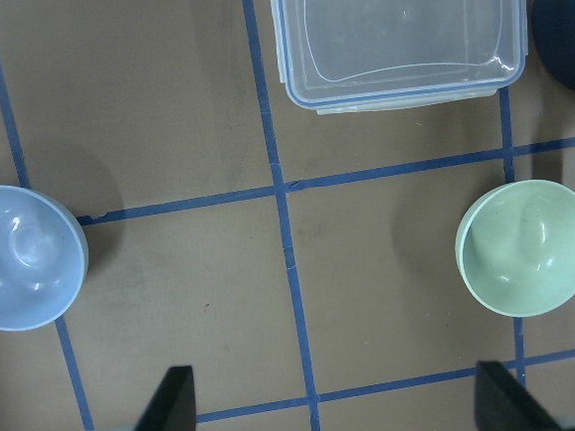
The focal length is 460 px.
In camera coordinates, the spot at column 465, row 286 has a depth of 493 mm.
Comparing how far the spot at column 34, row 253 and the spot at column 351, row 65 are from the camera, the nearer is the spot at column 351, row 65.
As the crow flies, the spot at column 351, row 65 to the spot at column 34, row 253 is 356 mm.
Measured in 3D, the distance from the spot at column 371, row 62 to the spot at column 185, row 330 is 325 mm.
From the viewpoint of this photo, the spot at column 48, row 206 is 447 mm away.
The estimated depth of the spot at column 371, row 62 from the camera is 367 mm.
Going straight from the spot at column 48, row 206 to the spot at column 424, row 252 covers 378 mm.
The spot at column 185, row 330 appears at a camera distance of 492 mm.
